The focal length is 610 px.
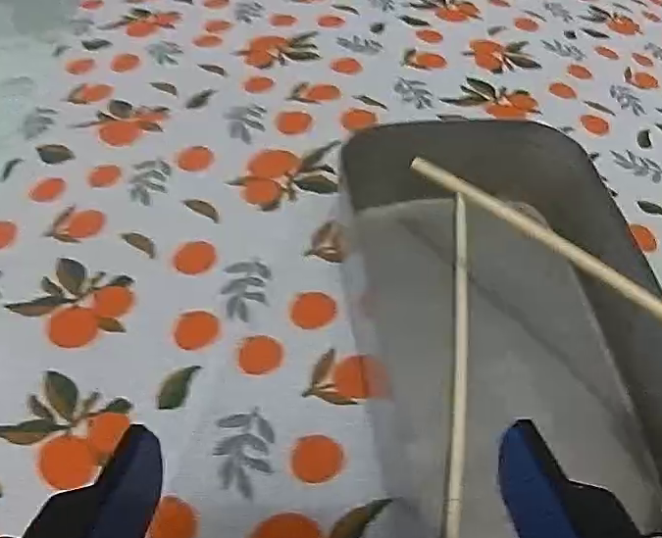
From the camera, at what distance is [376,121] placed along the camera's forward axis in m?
0.362

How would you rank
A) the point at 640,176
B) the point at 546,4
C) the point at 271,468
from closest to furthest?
the point at 271,468
the point at 640,176
the point at 546,4

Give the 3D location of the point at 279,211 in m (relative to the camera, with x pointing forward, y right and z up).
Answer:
(0.313, -0.027, 0.030)

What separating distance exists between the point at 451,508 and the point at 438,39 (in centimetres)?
34.5

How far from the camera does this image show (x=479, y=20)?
45.9cm

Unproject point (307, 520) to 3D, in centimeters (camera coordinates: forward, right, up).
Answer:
(21.4, -0.9, -9.5)

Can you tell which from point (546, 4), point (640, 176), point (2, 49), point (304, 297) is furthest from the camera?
point (546, 4)

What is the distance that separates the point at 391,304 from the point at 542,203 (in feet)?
0.348

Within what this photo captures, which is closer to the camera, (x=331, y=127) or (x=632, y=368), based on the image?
(x=632, y=368)

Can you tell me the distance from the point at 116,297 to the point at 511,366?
0.185 meters

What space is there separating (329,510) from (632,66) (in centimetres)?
41.9

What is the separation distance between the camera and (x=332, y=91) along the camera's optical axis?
381 mm

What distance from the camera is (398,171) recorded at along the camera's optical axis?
0.963 ft

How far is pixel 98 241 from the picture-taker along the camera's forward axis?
0.297 metres

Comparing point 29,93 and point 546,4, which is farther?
point 546,4

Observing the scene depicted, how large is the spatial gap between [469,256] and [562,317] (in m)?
0.055

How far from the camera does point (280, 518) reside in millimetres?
214

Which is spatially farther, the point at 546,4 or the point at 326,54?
the point at 546,4

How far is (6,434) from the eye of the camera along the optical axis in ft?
0.746

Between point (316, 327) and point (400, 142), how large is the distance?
0.314 ft

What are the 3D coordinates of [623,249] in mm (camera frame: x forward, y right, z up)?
(245, 129, 9)

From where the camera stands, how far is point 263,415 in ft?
0.791

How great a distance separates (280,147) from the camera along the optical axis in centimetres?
34.5
